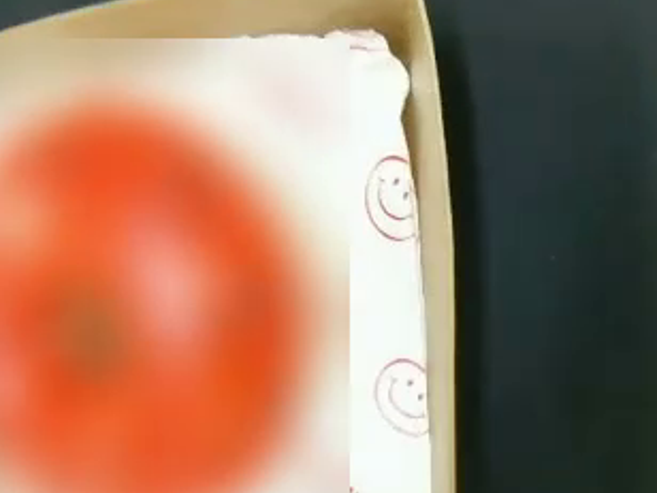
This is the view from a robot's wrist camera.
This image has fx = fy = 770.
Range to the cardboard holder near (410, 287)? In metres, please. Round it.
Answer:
It's about 0.17 m away.
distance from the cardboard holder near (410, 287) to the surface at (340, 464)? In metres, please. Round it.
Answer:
Roughly 0.04 m.
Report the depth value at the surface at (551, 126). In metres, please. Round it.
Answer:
About 0.17 m.
